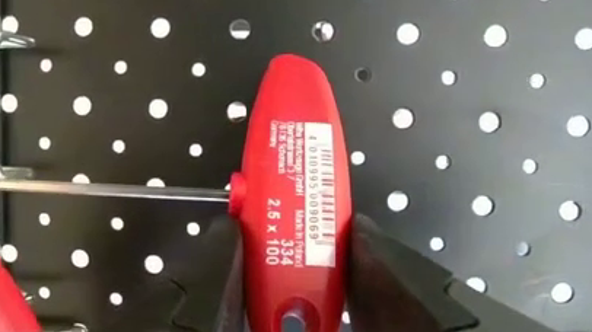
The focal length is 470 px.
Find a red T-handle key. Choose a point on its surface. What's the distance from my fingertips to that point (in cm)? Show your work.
Where the fingertips would meet: at (298, 239), depth ≈ 10.9 cm
Red T-handle key: at (289, 223), depth ≈ 9.7 cm
Ahead = object depth − fingertip depth = 9.7 − 10.9 = -1.2 cm
Right of the fingertips ≈ -0.3 cm
Down from the fingertips ≈ -0.5 cm
Straight-line distance = √(ahead² + right² + down²) = √((-1.2)² + (-0.3)² + (-0.5)²) = 1.3 cm
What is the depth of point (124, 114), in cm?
14.6
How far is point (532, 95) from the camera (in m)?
0.134
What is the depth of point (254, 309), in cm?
9.4
